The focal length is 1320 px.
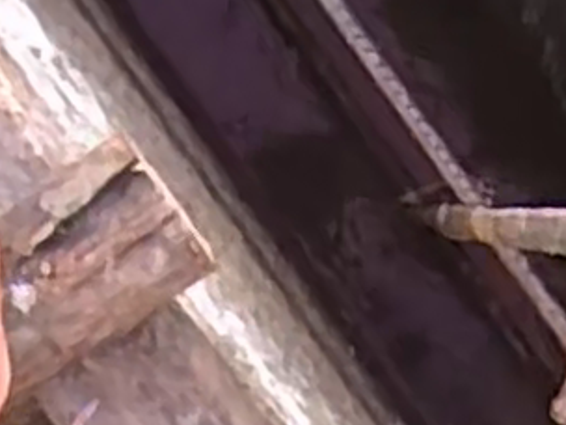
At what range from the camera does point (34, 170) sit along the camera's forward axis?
37.8 cm

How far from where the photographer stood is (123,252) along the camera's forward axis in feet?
1.128

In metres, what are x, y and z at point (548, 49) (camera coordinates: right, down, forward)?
(0.158, -0.097, 0.777)

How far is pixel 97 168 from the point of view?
33.6 cm

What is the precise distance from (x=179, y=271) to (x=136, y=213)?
1.8 cm

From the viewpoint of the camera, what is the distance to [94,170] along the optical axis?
1.102ft

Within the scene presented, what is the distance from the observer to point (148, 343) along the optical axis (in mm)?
380

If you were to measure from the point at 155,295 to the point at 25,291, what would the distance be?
0.033 m

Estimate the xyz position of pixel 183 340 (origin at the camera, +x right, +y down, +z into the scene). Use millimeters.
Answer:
(-28, 36, 382)

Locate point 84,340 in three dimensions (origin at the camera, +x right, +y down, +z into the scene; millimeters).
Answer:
(-50, 33, 348)

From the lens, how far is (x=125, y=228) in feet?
1.128

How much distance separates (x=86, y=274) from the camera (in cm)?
34.4

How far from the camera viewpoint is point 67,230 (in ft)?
1.123

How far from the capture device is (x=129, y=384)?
1.247ft
